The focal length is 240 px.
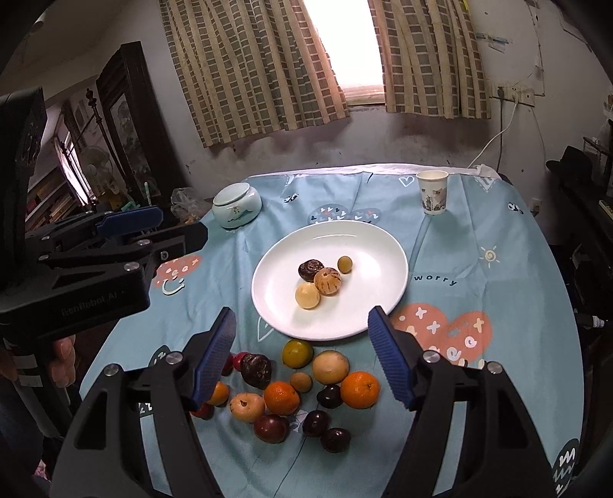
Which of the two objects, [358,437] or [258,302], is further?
[258,302]

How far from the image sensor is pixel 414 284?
0.34m

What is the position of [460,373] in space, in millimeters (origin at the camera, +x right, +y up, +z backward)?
(61, -48, -67)

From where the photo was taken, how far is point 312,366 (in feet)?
0.89

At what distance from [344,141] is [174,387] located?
47.58 inches

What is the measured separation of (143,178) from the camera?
1.45 m

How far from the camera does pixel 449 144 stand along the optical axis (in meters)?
0.88

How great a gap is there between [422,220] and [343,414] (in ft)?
1.27

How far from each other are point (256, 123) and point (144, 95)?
2.985ft

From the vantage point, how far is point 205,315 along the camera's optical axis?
0.40 m

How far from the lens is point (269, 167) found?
4.376 feet

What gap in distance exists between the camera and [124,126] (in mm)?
1180

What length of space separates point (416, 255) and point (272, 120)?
95.0cm

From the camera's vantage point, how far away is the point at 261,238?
537 millimetres

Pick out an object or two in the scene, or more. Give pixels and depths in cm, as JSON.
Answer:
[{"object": "striped tan fruit", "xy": [327, 281], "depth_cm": 34.7}, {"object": "small olive-yellow fruit", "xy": [345, 264], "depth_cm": 38.4}, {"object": "dark ridged fruit", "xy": [310, 269], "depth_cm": 39.0}, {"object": "blue cloth", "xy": [479, 306], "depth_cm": 26.8}, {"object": "pale round fruit", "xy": [307, 295], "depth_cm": 34.2}, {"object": "white plate", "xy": [367, 245], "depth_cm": 41.7}]

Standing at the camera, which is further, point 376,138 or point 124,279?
point 376,138

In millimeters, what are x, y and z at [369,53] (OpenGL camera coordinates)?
(295, 874, -741)

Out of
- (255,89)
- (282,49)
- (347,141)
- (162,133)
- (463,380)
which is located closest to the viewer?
(463,380)
